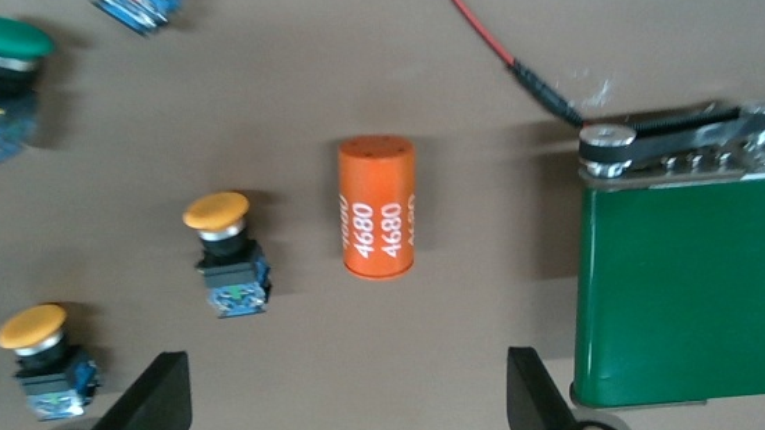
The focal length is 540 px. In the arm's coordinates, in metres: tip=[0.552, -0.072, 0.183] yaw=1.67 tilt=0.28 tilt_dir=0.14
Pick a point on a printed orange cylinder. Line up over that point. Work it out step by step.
Printed orange cylinder: pixel (376, 164)
Spot straight below the gripper: (363, 171)
Offset right in the picture: about 0.007 m
Offset up in the picture: about 0.004 m
Picture right, in the arm's axes = (cos(yaw), sin(yaw)) = (cos(1.67), sin(1.67)) = (-0.099, 0.995)
Picture up, in the arm's axes = (-sin(yaw), cos(yaw)) = (-0.995, -0.099)
Move = offset right * picture right + offset up * picture up = 0.007 * (-0.099, 0.995) + 0.004 * (-0.995, -0.099) = (-0.005, 0.007) m
Goal = tip + move = (0.552, -0.072) + (-0.005, 0.007) = (0.547, -0.065) m
Distance to move = sqrt((-0.005)^2 + 0.007^2) = 0.009 m
Lined up to begin with (within 0.02 m)? 0.009 < 0.02, so yes
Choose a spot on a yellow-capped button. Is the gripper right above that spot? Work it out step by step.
Yellow-capped button: pixel (213, 212)
Spot straight below the gripper: (363, 171)
Offset right in the picture: about -0.094 m
Offset up in the picture: about -0.032 m
Picture right, in the arm's axes = (cos(yaw), sin(yaw)) = (cos(1.67), sin(1.67)) = (-0.099, 0.995)
Picture up, in the arm's axes = (-sin(yaw), cos(yaw)) = (-0.995, -0.099)
Move = offset right * picture right + offset up * picture up = -0.094 * (-0.099, 0.995) + (-0.032) * (-0.995, -0.099) = (0.041, -0.090) m
Goal = tip + move = (0.552, -0.072) + (0.041, -0.090) = (0.593, -0.162) m
Distance to move = sqrt(0.041^2 + (-0.090)^2) = 0.099 m
Lined up (within 0.02 m)? 0.099 >= 0.02, so no
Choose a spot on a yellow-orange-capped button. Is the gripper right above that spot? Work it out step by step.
Yellow-orange-capped button: pixel (25, 330)
Spot straight below the gripper: (363, 171)
Offset right in the picture: about -0.231 m
Offset up in the picture: about -0.116 m
Picture right, in the arm's axes = (cos(yaw), sin(yaw)) = (cos(1.67), sin(1.67)) = (-0.099, 0.995)
Picture up, in the arm's axes = (-sin(yaw), cos(yaw)) = (-0.995, -0.099)
Move = offset right * picture right + offset up * picture up = -0.231 * (-0.099, 0.995) + (-0.116) * (-0.995, -0.099) = (0.138, -0.218) m
Goal = tip + move = (0.552, -0.072) + (0.138, -0.218) = (0.690, -0.290) m
Distance to move = sqrt(0.138^2 + (-0.218)^2) = 0.258 m
Lined up (within 0.02 m)? 0.258 >= 0.02, so no
